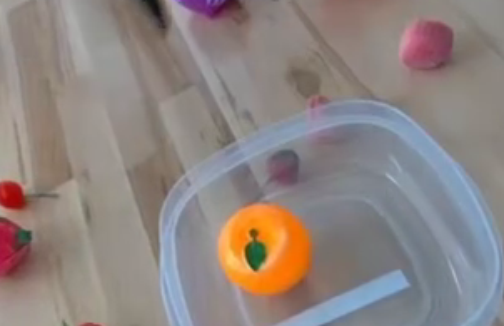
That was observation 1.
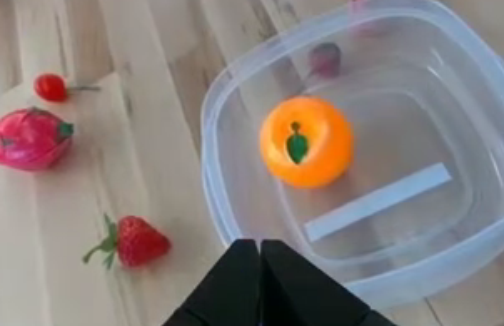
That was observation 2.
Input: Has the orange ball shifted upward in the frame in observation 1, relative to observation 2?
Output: no
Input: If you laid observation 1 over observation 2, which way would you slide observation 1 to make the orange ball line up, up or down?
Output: up
